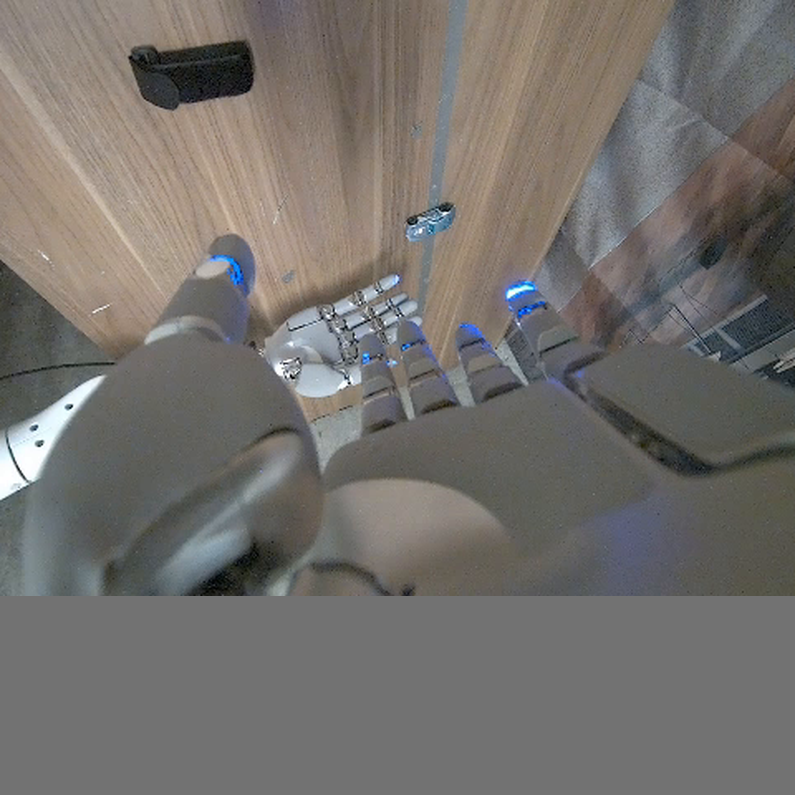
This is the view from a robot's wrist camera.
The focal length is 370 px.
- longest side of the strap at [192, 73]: 8.7 cm
